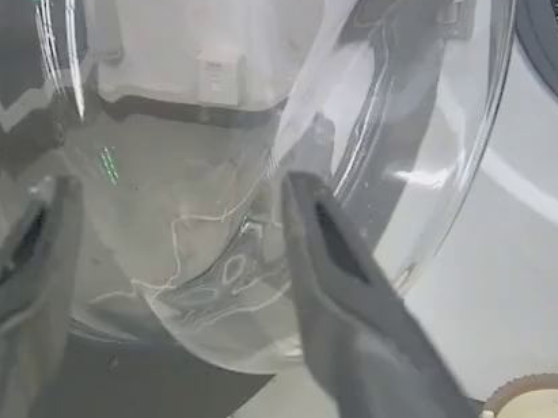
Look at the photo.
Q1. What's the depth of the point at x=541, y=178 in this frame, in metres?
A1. Approximately 0.584 metres

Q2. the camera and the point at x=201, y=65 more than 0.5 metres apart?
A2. No

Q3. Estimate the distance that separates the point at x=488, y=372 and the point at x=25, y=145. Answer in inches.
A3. Approximately 22.7 inches

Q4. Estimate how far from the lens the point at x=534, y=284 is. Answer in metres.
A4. Approximately 0.621 metres

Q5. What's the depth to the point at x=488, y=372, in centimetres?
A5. Approximately 69.6 centimetres

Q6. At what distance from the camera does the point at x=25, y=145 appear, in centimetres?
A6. Approximately 23.7 centimetres

